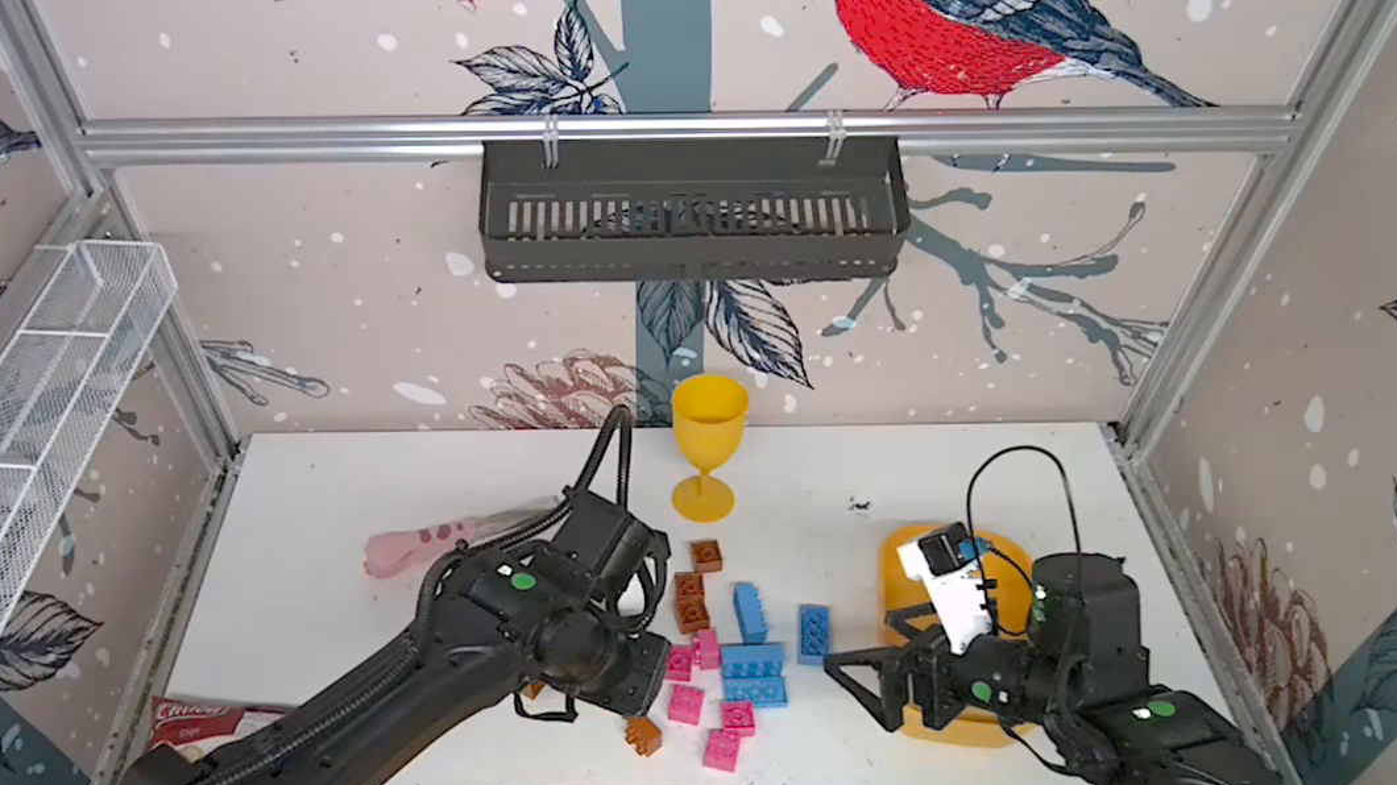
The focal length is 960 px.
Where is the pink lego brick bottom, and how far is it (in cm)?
(720, 752), 94.3 cm
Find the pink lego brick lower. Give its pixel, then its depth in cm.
(685, 703), 97.6 cm
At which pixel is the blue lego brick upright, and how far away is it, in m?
(751, 609), 1.056 m
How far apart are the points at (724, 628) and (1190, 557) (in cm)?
60.5
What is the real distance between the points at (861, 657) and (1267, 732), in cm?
58.9
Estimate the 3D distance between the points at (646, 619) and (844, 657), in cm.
16.9
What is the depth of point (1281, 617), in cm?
100.3
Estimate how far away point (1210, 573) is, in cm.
114.0
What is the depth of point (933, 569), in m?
0.729
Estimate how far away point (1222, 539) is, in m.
1.115
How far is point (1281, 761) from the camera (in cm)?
100.6
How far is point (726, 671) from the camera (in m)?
1.005
